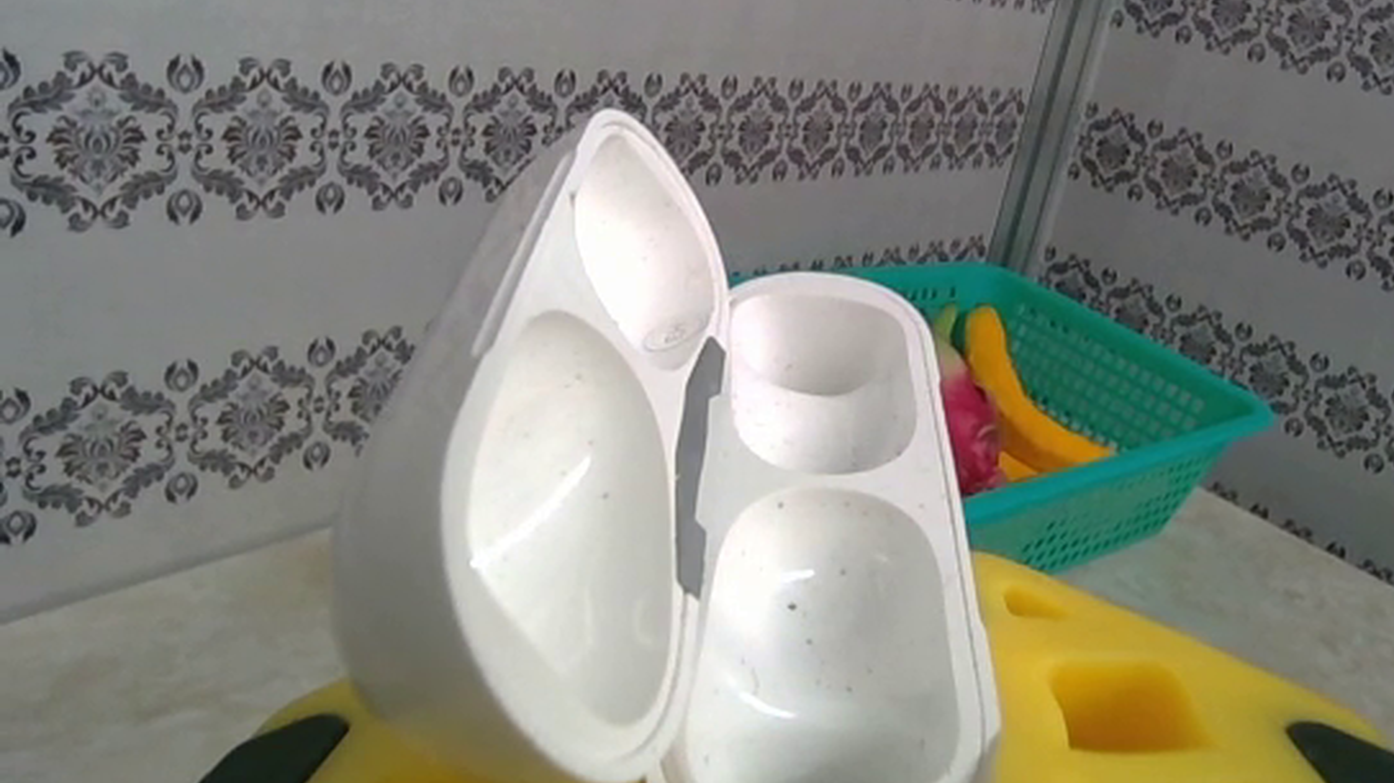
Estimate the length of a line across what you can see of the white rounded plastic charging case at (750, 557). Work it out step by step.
True span ≈ 4.1 cm
Edges: (411, 367), (995, 695)
Span in pixels = sqrt((995 - 411)^2 + (695 - 367)^2) = 670 px
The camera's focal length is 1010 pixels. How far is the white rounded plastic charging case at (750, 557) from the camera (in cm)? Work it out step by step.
Distance = focal length * true span / span in pixels = 1010 * 4.1 / 670 = 6.2 cm
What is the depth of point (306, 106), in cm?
43.5
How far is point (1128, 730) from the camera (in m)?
0.069
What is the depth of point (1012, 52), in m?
0.830
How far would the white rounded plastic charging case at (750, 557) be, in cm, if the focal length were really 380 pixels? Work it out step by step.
Distance = focal length * true span / span in pixels = 380 * 4.1 / 670 = 2.3 cm
